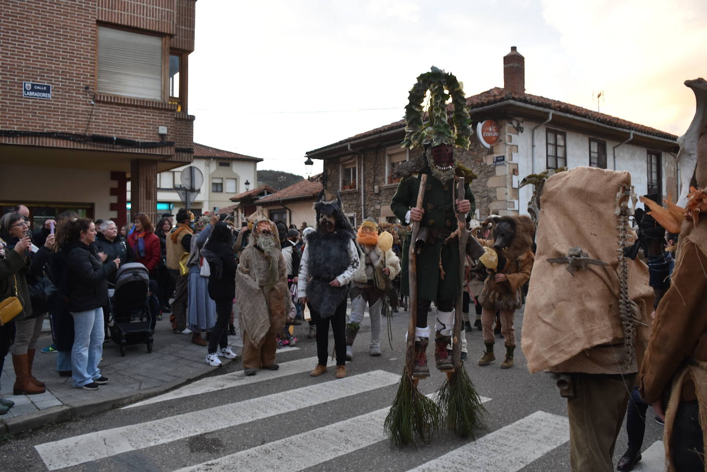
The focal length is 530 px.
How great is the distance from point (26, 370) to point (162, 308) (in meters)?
5.73

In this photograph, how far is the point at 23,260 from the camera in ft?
16.6

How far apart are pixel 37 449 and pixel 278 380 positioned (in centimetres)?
263

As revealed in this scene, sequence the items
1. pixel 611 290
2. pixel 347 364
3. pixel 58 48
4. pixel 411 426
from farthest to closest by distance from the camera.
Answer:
1. pixel 58 48
2. pixel 347 364
3. pixel 411 426
4. pixel 611 290

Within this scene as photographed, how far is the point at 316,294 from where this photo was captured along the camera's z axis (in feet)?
21.5

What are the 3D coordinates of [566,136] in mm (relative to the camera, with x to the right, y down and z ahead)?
(8140, -3809, 20266)

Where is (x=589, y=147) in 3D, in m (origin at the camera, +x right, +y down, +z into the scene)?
(9.48, -3.55, 21.30)

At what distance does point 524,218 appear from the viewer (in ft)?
22.8

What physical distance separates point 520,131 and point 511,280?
1299 cm

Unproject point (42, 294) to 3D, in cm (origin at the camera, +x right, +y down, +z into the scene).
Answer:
(-325, 61, 554)

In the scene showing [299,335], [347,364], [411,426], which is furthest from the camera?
[299,335]

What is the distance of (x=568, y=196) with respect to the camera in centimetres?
270

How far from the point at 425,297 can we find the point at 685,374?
102 inches

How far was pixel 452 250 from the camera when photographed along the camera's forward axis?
4.59 m

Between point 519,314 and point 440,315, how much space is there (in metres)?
7.65

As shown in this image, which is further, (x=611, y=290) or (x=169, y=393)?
(x=169, y=393)

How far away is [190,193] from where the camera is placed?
11398 mm

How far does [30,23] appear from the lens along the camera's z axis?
12086mm

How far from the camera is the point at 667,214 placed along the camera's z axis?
1.99 metres

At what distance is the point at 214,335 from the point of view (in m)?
7.12

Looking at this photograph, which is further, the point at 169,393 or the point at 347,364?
the point at 347,364

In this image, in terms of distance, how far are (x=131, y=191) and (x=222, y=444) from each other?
446 inches

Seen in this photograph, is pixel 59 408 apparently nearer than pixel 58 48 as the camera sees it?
Yes
